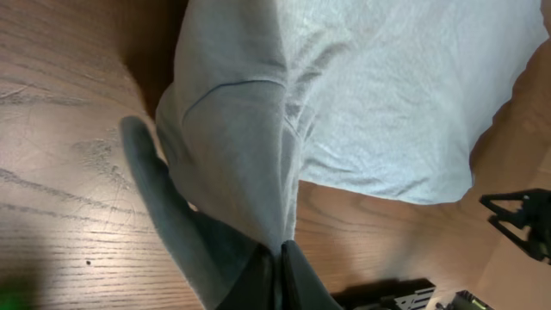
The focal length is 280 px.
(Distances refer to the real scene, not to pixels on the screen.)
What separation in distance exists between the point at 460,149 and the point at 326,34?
1.202 ft

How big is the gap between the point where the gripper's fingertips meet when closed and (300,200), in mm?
231

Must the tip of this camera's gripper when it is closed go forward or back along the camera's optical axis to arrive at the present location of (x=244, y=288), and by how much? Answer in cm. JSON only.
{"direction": "back", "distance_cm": 3.4}

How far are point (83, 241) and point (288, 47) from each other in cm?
23.0

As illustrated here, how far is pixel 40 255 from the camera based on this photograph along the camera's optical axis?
20.2 cm

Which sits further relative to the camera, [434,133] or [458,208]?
[458,208]

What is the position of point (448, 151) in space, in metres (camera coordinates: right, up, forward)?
(0.286, 0.006, 0.465)

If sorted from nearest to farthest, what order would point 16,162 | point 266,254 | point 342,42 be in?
point 266,254 < point 16,162 < point 342,42

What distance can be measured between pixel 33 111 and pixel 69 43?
0.158 feet

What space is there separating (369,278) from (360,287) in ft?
0.073

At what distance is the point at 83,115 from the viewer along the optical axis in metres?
0.188

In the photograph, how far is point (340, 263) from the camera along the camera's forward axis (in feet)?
1.348

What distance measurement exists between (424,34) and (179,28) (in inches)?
11.52

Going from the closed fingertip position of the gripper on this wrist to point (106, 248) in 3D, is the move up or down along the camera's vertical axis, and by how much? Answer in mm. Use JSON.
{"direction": "down", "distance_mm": 42}

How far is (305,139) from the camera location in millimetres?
294

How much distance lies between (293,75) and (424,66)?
0.674 feet

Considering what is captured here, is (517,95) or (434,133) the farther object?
(517,95)

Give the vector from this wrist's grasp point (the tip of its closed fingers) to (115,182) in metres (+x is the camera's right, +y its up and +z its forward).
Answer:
(-0.123, 0.013, 0.117)

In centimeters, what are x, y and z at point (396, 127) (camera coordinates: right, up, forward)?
(15.8, 3.7, 37.3)

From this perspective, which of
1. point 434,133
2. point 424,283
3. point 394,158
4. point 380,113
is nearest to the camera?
point 380,113

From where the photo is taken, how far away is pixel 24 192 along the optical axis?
0.606ft

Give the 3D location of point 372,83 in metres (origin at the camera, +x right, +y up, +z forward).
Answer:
(0.109, 0.083, 0.322)

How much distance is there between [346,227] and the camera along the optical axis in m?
0.390

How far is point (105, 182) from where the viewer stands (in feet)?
0.684

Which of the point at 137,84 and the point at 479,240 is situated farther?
the point at 479,240

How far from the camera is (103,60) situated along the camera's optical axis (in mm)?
183

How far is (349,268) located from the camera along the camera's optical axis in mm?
430
